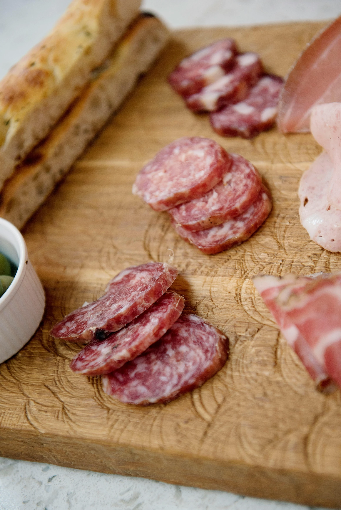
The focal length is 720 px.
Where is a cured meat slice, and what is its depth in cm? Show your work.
Position in the image: (118, 303)
Endpoints: (54, 337), (174, 267)
Size in the image = √((174 − 54)² + (337 − 267)²) = 139 px
True size ≈ 6.7 cm
Distance from the camera = focal length × true size / size in the image = 720 × 6.7 / 139 = 34.7 cm
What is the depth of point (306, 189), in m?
0.37
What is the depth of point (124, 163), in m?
0.45
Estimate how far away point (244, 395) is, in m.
0.32
